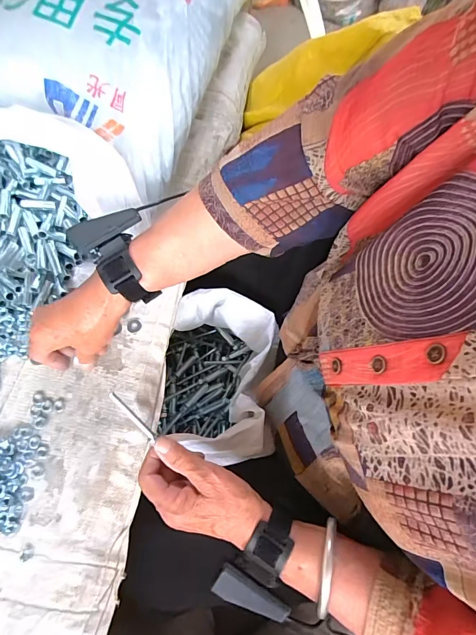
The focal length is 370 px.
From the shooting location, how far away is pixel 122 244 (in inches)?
14.07

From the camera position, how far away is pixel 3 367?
1.432 feet

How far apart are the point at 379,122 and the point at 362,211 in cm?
6.6

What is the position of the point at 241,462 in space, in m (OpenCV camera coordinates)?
(0.004, 0.178, 0.442)

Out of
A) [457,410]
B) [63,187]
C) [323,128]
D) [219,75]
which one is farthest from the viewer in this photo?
[219,75]

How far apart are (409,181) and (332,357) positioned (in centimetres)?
14.2

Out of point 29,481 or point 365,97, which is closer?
point 365,97

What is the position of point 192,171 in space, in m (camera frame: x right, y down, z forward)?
(-0.066, -0.211, 0.534)

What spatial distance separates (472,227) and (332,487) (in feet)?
0.916

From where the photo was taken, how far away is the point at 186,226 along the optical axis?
338 mm

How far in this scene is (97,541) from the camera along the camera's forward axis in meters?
0.359

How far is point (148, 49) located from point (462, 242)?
17.57 inches

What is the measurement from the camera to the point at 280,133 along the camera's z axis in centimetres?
30.9

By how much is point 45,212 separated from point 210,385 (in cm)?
34.6

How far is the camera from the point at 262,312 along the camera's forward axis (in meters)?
0.541

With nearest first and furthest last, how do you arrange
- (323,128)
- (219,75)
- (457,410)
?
(457,410)
(323,128)
(219,75)

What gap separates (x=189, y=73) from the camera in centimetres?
48.7

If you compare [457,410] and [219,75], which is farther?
[219,75]

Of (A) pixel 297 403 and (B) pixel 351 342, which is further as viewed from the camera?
(A) pixel 297 403

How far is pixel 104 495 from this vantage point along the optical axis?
377 millimetres

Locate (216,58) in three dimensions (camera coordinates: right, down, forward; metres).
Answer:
(-0.032, -0.373, 0.539)

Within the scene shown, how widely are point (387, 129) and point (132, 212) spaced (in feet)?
0.767

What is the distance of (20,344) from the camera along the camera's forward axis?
1.459 ft
